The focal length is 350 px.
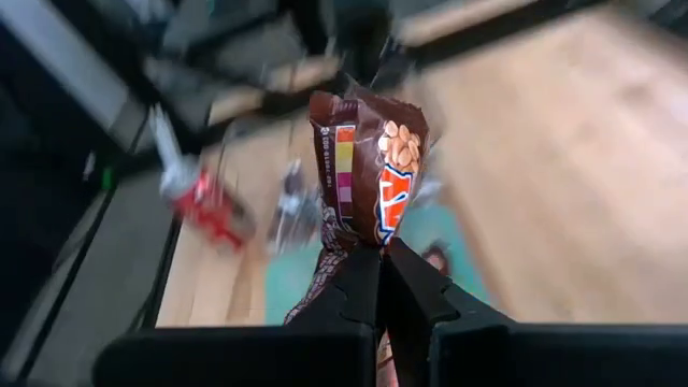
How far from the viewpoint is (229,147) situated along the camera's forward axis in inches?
25.47

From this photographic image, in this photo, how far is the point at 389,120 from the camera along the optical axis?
0.329 feet

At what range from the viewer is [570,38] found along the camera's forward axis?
0.535 m

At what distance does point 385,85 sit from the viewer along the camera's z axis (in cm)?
58.9

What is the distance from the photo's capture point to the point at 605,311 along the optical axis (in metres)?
0.290

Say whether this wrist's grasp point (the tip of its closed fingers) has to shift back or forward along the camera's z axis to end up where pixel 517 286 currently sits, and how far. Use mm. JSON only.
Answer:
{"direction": "forward", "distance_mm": 217}

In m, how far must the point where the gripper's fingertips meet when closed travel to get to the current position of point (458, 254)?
0.273

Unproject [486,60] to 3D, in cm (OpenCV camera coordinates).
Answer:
(22.2, -21.7, 56.9)

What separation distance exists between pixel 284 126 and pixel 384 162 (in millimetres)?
562

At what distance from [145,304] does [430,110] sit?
49.0cm

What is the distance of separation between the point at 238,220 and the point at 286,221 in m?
0.064

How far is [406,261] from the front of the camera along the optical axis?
8.7 cm

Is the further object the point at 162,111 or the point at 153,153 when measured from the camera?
the point at 153,153

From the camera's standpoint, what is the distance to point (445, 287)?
0.072m

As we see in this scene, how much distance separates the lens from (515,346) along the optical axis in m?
0.035

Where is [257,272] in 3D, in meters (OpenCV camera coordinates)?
(-0.117, 0.100, 0.436)

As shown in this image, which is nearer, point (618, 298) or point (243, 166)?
point (618, 298)

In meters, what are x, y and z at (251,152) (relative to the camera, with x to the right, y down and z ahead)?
(-0.177, -0.072, 0.615)

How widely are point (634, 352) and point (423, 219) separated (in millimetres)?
363

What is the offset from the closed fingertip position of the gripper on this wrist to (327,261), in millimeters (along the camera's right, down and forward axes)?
(-18, 3, 0)

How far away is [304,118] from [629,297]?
513 mm

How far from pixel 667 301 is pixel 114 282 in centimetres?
66.1

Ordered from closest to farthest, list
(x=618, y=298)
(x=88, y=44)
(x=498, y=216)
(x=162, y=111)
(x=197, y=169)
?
1. (x=618, y=298)
2. (x=498, y=216)
3. (x=197, y=169)
4. (x=88, y=44)
5. (x=162, y=111)

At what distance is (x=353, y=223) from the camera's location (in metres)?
0.102

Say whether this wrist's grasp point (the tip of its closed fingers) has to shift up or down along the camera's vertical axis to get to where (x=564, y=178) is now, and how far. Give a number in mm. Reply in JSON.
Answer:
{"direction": "up", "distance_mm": 34}

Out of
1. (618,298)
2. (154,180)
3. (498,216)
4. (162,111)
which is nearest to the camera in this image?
(618,298)
